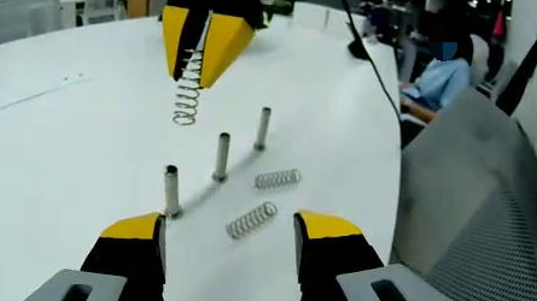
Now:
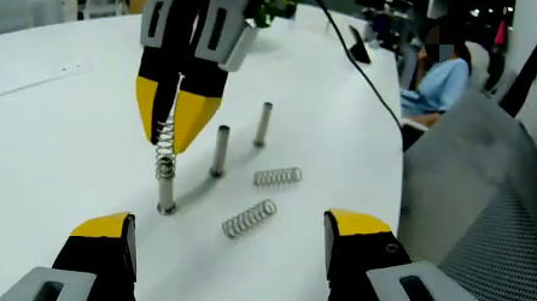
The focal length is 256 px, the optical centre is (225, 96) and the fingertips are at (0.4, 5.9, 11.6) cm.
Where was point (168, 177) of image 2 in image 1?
[174, 183]
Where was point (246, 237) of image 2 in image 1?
[248, 238]
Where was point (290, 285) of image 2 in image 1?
[290, 286]
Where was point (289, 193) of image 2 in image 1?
[288, 194]
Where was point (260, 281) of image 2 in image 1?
[262, 279]
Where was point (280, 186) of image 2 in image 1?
[280, 187]
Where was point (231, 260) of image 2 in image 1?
[234, 262]
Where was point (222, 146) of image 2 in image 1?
[224, 151]
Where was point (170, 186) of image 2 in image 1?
[176, 191]
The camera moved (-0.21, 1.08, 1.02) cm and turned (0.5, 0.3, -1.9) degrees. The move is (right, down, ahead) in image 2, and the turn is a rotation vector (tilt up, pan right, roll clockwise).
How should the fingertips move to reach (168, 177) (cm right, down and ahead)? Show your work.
Match in image 1: (174, 183)
Lens distortion: small
With the camera's turn undone = (174, 183) rotated by (-0.5, -0.3, 1.9) degrees = (170, 184)
Parallax in y = 184 - 177 = 7 px, too small to triangulate
Depth ≈ 18.7 cm
Right of the camera ≈ -4.4 cm
Down from the camera ≈ 6.3 cm
From the fingertips = (right, down, depth) - fingertips = (-4.4, 6.3, 18.7) - (0.4, 5.9, 11.6) = (-4.8, 0.4, 7.1) cm
Between the fingers? no
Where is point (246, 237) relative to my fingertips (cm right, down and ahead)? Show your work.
Match in image 1: (248, 238)
Lens distortion: too large to triangulate
Depth ≈ 19.5 cm
Right of the camera ≈ 1.8 cm
Down from the camera ≈ 12.0 cm
From the fingertips = (right, down, depth) - fingertips = (1.8, 12.0, 19.5) - (0.4, 5.9, 11.6) = (1.4, 6.1, 7.9) cm
Between the fingers? no
